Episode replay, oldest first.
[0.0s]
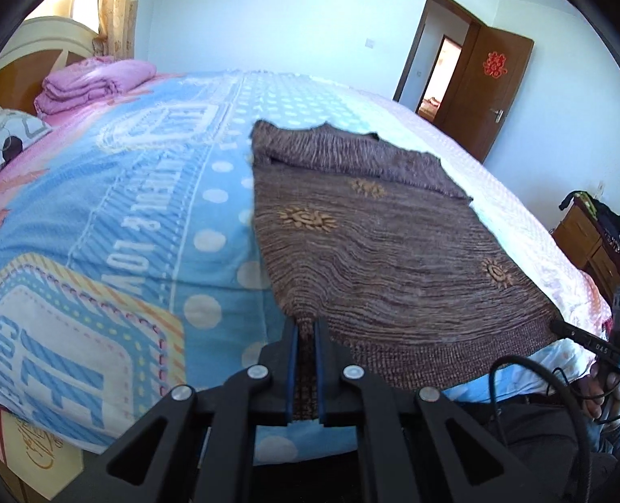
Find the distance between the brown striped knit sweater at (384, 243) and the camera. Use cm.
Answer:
27.0 centimeters.
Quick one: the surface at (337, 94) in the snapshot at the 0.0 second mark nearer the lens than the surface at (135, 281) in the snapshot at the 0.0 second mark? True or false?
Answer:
False.
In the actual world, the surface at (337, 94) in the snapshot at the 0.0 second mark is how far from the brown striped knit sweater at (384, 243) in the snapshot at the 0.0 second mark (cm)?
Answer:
93.7 centimeters.
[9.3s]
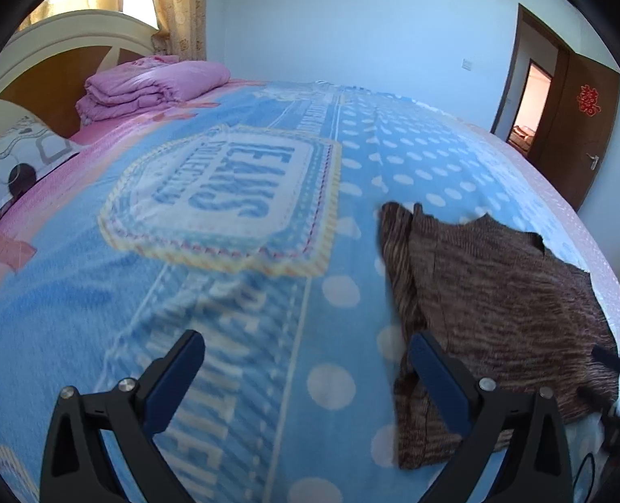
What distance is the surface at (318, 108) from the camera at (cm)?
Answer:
55.6 centimeters.
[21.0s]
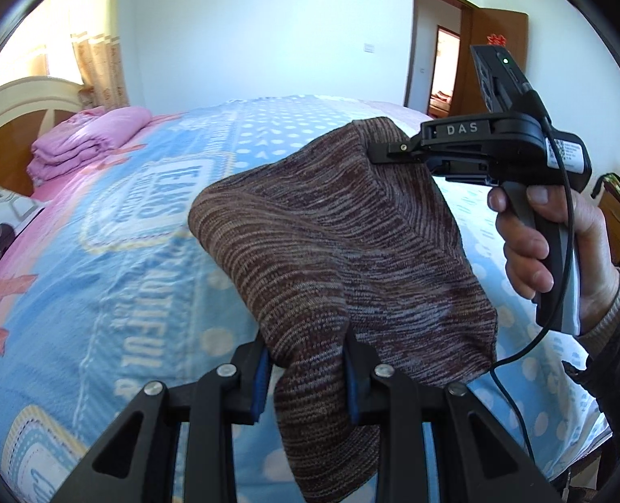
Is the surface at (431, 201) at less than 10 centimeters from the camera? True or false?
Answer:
False.
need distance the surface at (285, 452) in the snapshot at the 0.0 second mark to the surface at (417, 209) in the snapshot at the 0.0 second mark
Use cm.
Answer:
34.3 centimeters.
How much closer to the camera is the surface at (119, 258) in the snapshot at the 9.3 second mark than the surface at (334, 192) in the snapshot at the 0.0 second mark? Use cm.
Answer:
14.6 centimeters.
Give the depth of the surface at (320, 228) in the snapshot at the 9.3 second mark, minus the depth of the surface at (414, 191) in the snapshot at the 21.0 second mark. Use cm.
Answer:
4.9 centimeters.
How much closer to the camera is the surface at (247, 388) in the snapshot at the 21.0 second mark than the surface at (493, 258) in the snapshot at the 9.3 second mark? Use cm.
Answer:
16.2 centimeters.
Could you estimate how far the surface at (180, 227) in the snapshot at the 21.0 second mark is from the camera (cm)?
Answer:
32.6 centimeters.
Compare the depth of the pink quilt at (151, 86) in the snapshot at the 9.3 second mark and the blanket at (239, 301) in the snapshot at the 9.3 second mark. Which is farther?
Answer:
The pink quilt.
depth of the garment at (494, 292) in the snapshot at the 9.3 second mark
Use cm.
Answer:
19.5 centimeters.
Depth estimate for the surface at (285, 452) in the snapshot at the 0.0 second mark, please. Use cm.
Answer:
12.8 centimeters.
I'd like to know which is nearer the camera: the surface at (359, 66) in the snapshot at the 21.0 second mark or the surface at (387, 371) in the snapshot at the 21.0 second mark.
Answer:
The surface at (387, 371) in the snapshot at the 21.0 second mark.
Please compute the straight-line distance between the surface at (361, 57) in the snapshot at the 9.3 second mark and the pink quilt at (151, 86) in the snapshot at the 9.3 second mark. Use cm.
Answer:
166.6 centimeters.
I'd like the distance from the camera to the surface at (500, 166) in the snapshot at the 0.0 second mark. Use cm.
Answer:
178.7 centimeters.
